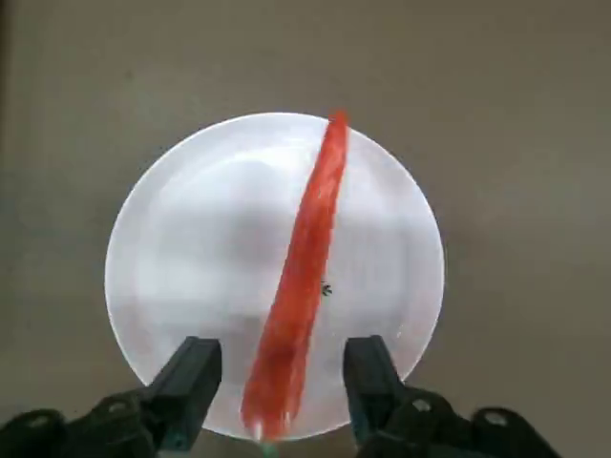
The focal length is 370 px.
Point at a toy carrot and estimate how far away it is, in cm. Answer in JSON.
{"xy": [306, 278], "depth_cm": 20.4}
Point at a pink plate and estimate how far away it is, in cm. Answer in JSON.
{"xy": [190, 249], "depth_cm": 20.4}
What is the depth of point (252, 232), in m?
0.209
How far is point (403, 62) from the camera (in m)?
0.211
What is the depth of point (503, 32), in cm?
21.5
